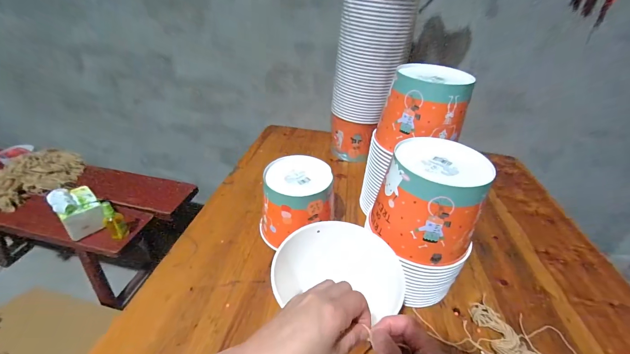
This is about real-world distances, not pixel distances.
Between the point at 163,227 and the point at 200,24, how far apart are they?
0.687 metres

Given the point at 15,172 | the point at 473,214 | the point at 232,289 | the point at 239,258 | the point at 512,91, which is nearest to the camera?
the point at 473,214

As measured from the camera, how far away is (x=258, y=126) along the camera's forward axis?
100.0 cm

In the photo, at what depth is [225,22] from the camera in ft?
2.772

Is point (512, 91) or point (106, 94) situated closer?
point (512, 91)

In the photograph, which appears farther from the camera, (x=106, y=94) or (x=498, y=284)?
(x=106, y=94)

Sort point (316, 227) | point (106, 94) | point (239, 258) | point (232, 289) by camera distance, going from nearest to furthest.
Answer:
point (316, 227) < point (232, 289) < point (239, 258) < point (106, 94)

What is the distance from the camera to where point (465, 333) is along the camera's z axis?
1.354 ft

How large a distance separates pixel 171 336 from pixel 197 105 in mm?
864

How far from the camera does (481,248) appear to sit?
554mm

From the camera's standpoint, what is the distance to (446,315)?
0.437 metres

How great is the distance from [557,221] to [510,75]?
1.429 feet

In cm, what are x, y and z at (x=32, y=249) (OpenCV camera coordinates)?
(-139.2, 36.0, 131.4)

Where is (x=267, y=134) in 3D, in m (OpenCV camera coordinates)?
(-0.162, -0.145, 0.916)

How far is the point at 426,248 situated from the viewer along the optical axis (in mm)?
373

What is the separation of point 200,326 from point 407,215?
353mm

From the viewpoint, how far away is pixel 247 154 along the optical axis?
2.690ft

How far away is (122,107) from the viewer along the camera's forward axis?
3.719 ft

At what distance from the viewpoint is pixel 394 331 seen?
26.5 cm

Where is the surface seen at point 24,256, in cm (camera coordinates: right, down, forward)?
(-142.8, 38.9, 130.7)

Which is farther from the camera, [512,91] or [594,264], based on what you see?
[512,91]

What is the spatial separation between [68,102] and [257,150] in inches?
38.93

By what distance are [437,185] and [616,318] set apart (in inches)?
17.24
